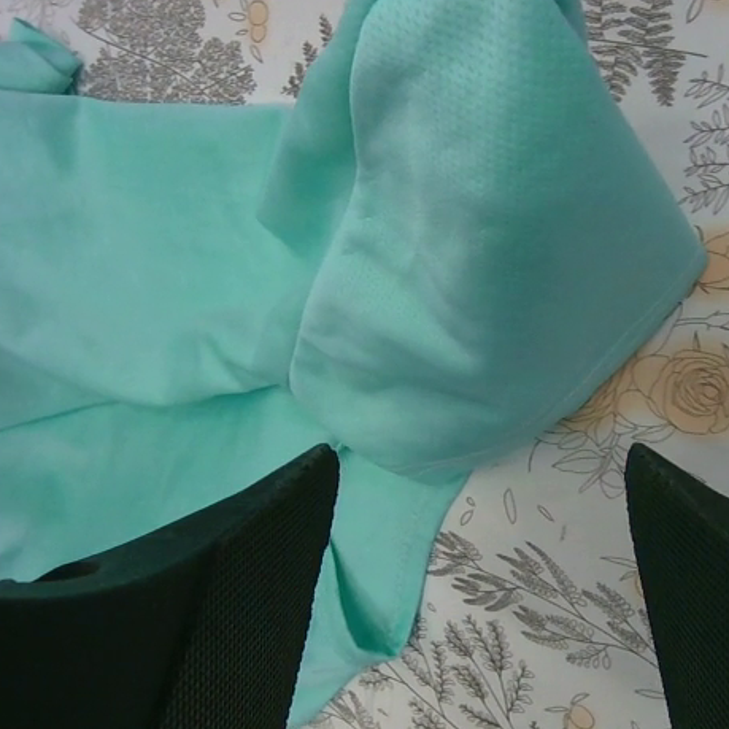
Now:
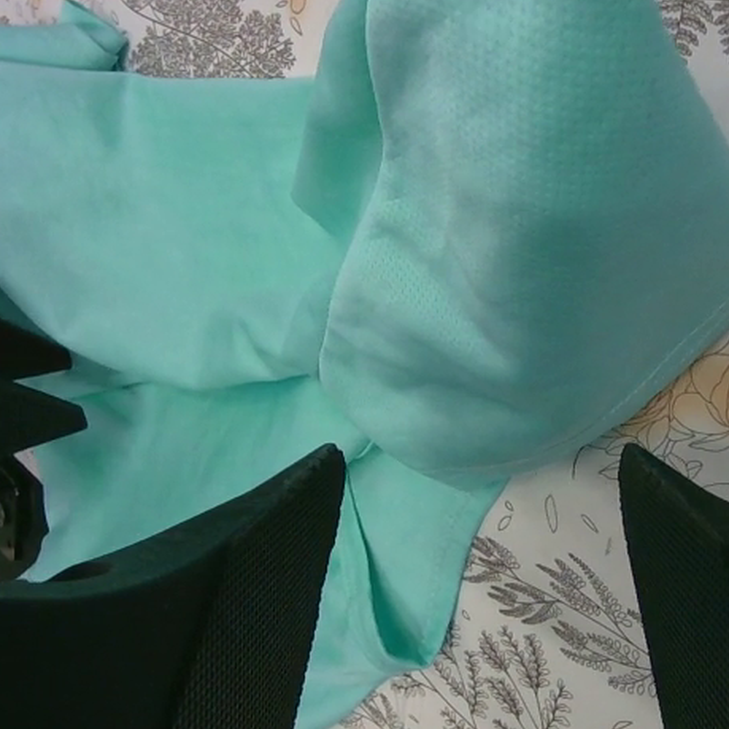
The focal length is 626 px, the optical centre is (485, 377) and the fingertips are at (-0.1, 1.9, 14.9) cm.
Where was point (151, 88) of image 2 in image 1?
[107, 112]
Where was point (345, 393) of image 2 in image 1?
[315, 399]
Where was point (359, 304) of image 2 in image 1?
[333, 314]
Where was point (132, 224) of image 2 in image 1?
[88, 245]
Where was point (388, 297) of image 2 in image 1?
[361, 306]
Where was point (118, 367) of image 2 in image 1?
[76, 388]
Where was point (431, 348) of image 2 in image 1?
[401, 351]
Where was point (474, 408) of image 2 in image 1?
[441, 405]
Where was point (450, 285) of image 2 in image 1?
[419, 292]
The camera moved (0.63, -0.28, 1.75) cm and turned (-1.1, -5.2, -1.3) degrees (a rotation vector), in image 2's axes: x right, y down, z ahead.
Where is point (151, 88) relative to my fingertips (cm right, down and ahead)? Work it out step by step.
Match in image 1: (107, 112)
Lens distortion: small
Corrected for the turn = (107, 112) rotated by (1.1, 5.2, 1.3) degrees = (184, 103)
Shift in x = 184 − 151 = 33 px
Pixels from centre = 184 − 485 = -301 px
Depth = (focal length × move right − pixels from centre × move ahead) ÷ shift = (626 × 0.63 − (-301) × 1.75) ÷ 33 = (394.38 − (-526.75)) ÷ 33 = 921.13 ÷ 33 = 27.9 cm
Right of the camera ≈ -15.1 cm
Down from the camera ≈ -13.1 cm
Offset = (right, down, depth) − fingertips = (-15.1, -13.1, 27.9) − (-0.1, 1.9, 14.9) = (-15.0, -15.0, 13.0) cm
Between the fingers? no
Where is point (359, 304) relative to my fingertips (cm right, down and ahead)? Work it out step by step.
Match in image 1: (333, 314)
Lens distortion: small
Corrected for the turn = (333, 314) rotated by (1.1, 5.2, 1.3) degrees = (393, 300)
Shift in x = 393 − 359 = 34 px
Pixels from centre = 393 − 485 = -92 px
Depth = (focal length × move right − pixels from centre × move ahead) ÷ shift = (626 × 0.63 − (-92) × 1.75) ÷ 34 = (394.38 − (-161)) ÷ 34 = 555.38 ÷ 34 = 16.3 cm
Right of the camera = (x − centre x) × depth ÷ focal length = (359 − 485) × 16.3 ÷ 626 = -3.3 cm
Down from the camera = (y − centre y) × depth ÷ focal length = (304 − 377) × 16.3 ÷ 626 = -1.9 cm
Offset = (right, down, depth) − fingertips = (-3.3, -1.9, 16.3) − (-0.1, 1.9, 14.9) = (-3.2, -3.8, 1.4) cm
Between the fingers? no
